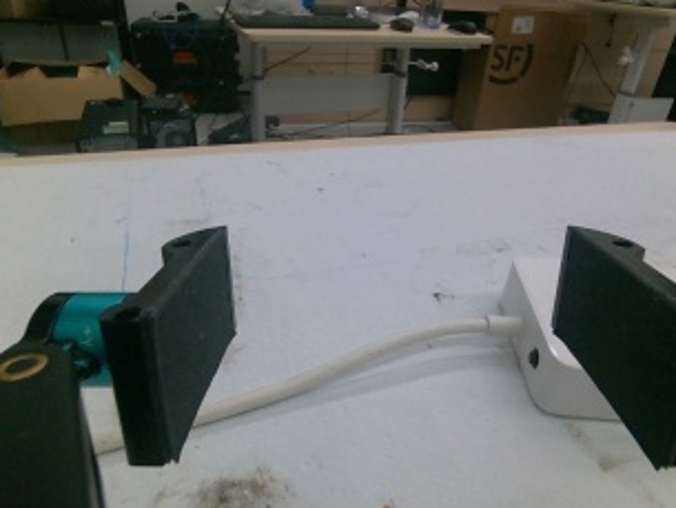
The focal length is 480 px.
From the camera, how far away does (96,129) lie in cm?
144.6

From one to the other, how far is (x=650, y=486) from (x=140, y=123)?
65.44 inches

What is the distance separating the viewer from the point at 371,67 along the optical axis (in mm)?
2404

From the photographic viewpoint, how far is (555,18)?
247.6 cm

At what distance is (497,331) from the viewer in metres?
0.234

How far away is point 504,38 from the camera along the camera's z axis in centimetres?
245.0

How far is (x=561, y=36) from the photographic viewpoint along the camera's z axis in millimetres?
2533

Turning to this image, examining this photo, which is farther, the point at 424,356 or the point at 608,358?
the point at 424,356

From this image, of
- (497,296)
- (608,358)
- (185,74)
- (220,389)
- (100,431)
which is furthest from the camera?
(185,74)

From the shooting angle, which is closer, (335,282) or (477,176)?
(335,282)

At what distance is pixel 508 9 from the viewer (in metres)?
2.385

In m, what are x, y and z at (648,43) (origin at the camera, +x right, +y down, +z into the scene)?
(1.314, -0.891, 1.977)

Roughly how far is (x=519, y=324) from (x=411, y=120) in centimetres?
265.4

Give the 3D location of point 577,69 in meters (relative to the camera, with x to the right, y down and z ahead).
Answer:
(1.369, -1.051, 2.688)

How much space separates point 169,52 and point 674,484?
281.0 centimetres

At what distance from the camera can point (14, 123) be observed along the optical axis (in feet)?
6.824

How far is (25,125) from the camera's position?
6.870ft

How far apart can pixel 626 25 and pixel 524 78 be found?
1.778ft

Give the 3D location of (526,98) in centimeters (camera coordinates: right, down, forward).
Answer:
(106.2, -87.3, 266.4)

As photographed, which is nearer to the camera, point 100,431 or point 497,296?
point 100,431

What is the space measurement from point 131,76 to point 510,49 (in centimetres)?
193.2

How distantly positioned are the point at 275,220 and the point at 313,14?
1455mm

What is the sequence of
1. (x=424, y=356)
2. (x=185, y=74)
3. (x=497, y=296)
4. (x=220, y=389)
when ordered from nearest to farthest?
(x=220, y=389)
(x=424, y=356)
(x=497, y=296)
(x=185, y=74)
